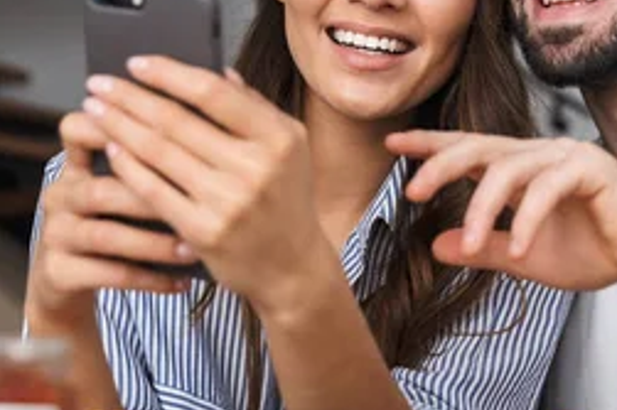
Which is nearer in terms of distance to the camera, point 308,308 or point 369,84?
point 308,308

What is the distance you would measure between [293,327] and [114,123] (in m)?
0.28

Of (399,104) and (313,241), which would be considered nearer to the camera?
(313,241)

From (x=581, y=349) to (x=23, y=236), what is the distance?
14.6 ft

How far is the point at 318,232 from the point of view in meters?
1.15

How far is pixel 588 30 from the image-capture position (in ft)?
5.62

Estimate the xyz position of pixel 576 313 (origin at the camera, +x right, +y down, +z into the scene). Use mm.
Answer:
(282, 114, 1722)

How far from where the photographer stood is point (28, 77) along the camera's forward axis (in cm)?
623

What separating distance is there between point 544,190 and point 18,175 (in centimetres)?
499

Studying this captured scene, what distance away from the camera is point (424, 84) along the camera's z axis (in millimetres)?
1782

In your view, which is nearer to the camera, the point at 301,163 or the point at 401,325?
the point at 301,163

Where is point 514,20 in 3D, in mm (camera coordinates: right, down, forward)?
(221, -197, 1745)

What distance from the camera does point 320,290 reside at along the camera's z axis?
1204 millimetres

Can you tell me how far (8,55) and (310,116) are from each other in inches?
178

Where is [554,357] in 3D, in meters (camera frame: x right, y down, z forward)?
(0.26, 0.16, 1.74)

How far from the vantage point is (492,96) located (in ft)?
5.85

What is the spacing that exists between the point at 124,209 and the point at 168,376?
1.89 ft

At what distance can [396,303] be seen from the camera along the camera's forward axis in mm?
1709

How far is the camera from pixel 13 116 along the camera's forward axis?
6081 millimetres

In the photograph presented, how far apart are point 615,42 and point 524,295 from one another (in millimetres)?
288

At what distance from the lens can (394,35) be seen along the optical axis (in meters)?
1.73
